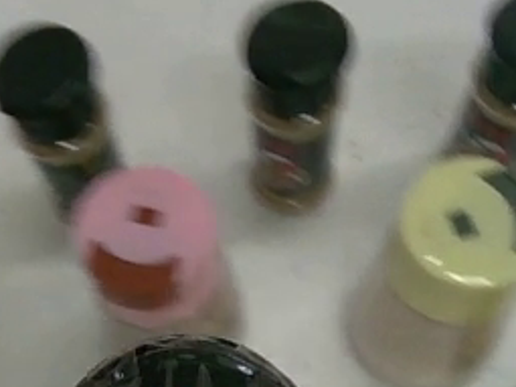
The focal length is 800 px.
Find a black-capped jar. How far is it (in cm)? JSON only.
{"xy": [296, 43], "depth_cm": 28.5}
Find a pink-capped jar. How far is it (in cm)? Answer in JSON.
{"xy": [144, 225], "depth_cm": 26.1}
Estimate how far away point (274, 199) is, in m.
0.366
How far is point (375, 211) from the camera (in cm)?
37.3
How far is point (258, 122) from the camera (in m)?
0.315
